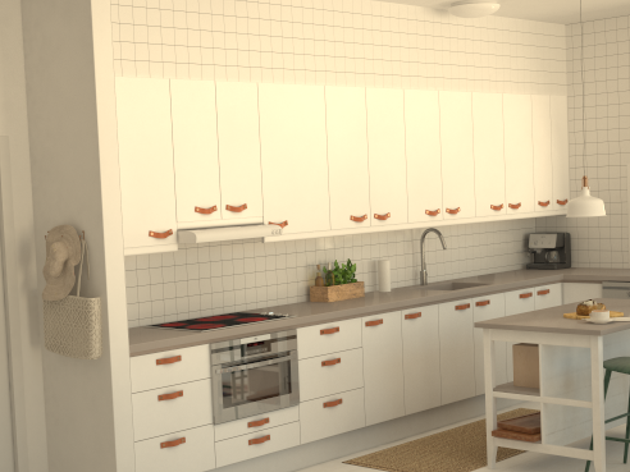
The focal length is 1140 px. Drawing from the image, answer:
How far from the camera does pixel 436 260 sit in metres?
8.64

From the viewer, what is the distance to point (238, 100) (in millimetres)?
6653

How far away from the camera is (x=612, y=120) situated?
9148mm

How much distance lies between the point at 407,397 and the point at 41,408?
2.54 meters

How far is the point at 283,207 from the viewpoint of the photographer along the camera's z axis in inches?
273

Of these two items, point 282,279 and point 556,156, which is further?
point 556,156

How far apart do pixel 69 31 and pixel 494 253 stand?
15.1ft

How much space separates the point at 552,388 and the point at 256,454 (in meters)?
1.72

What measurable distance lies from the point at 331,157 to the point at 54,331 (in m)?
2.28

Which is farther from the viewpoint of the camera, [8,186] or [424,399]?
[424,399]

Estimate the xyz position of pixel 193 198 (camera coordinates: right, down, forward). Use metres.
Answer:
(-0.68, -0.21, 6.39)

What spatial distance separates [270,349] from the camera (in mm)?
6509

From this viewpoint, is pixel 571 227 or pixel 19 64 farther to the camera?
pixel 571 227

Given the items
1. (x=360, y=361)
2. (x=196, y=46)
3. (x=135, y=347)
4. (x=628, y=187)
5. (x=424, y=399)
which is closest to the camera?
(x=135, y=347)

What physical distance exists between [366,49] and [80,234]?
2.67 metres

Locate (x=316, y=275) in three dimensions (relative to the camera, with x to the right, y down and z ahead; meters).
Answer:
(0.01, 0.26, 7.53)

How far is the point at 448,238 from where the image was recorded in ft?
28.7

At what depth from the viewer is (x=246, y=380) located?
6366 mm

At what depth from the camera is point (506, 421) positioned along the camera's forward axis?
673 cm

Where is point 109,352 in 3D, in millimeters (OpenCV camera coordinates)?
(-1027, 582, 5607)

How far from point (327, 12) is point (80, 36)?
2.10m

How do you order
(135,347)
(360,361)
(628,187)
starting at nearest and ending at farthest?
(135,347) → (360,361) → (628,187)

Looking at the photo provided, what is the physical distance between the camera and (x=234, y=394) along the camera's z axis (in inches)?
248
